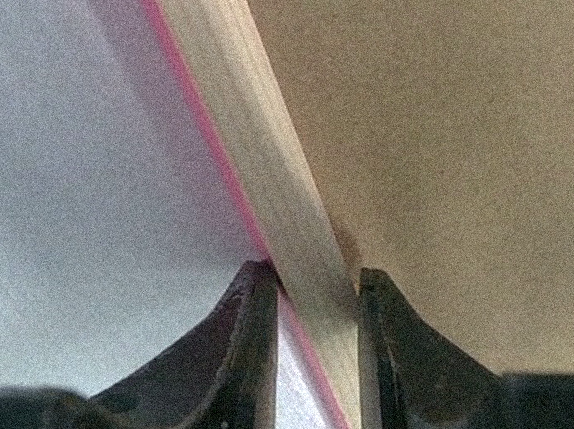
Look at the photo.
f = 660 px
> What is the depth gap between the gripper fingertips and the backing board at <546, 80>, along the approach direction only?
about 4.4 cm
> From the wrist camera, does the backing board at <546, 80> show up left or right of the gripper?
right
